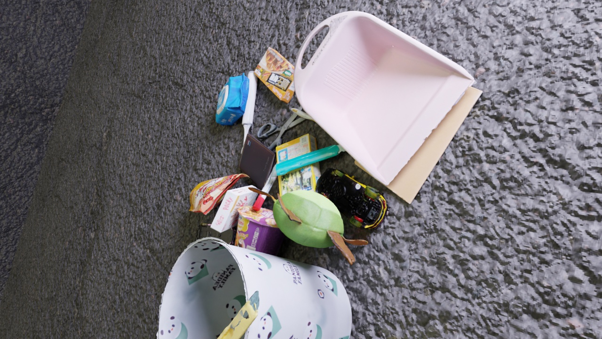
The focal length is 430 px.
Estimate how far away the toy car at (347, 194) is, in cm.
77.3
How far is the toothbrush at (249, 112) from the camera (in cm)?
106.6
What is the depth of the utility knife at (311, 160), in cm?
83.8
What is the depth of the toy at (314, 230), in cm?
72.5
